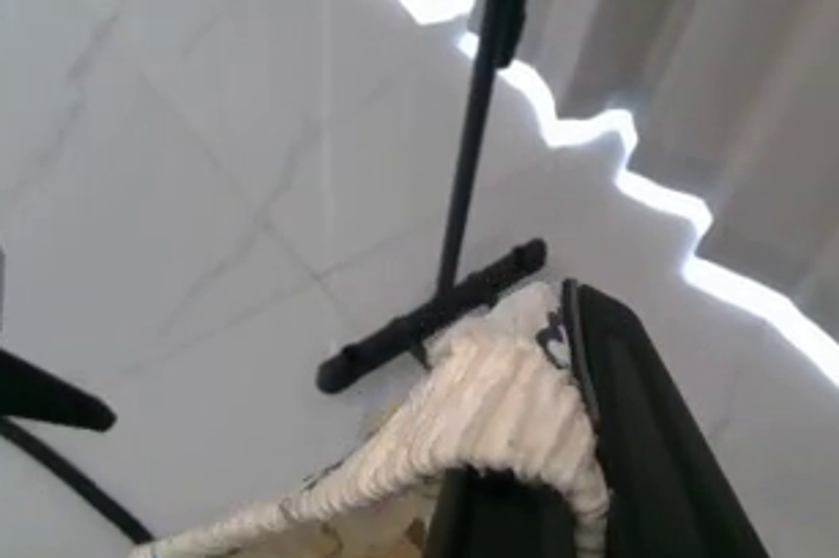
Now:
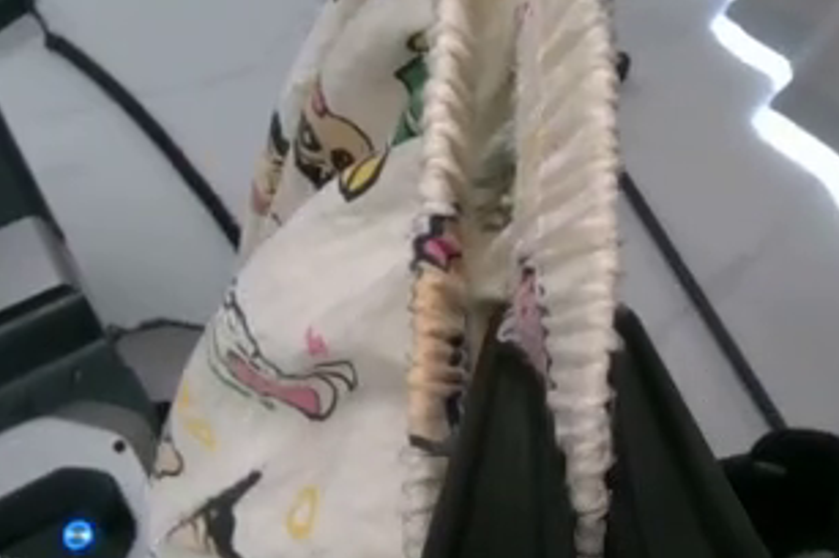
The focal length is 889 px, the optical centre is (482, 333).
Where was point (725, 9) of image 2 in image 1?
[626, 163]
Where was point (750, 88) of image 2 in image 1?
[672, 237]
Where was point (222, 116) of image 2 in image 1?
[124, 422]
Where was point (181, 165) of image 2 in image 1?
[88, 494]
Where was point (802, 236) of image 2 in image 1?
[765, 385]
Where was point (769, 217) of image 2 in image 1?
[726, 373]
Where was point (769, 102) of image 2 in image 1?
[694, 250]
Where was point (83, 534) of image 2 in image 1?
out of view
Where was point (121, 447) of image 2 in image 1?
out of view
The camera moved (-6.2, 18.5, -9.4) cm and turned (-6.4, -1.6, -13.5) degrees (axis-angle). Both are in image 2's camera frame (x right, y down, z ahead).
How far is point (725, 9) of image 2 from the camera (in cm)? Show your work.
Same point in image 1: (626, 163)
Lens distortion: small
With the camera's turn undone = (626, 163) rotated by (6.4, 1.6, 13.5) degrees = (704, 100)
Parallax in y = 100 − 9 = 91 px
Pixels from centre = 100 − 333 = -233 px
Depth = (focal length × move down − pixels from centre × move ahead) / parallax = (889 × 18.5 − (-233) × (-9.4)) / 91 = (16446.5 − 2190.2) / 91 = 14256.3 / 91 = 156.7 cm
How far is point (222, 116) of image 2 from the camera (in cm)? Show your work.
Same point in image 1: (124, 422)
Lens distortion: small
With the camera's turn undone = (124, 422) rotated by (6.4, 1.6, 13.5) degrees = (153, 241)
Parallax in y = 241 − 116 = 125 px
Pixels from centre = 241 − 333 = -92 px
Depth = (focal length × move down − pixels from centre × move ahead) / parallax = (889 × 18.5 − (-92) × (-9.4)) / 125 = (16446.5 − 864.8) / 125 = 15581.7 / 125 = 124.7 cm
